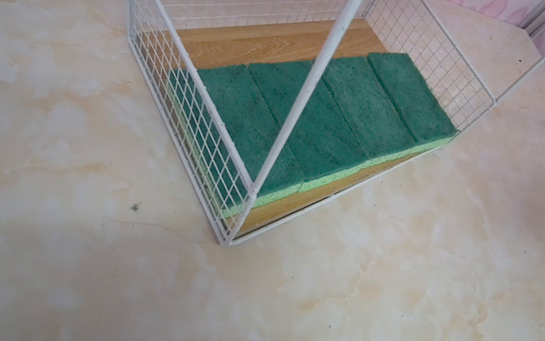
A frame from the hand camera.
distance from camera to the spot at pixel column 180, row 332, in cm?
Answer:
That's 21.9 centimeters.
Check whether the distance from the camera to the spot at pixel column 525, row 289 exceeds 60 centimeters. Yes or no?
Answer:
No.
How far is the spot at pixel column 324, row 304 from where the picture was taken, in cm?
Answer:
It's roughly 25.5 centimeters from the lens.
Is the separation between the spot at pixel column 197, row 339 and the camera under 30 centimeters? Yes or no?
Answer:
Yes.
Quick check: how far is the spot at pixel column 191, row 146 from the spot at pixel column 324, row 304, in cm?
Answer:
About 15.2 centimeters, straight-line.
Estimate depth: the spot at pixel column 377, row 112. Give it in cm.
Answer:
It's 33.4 centimeters away.
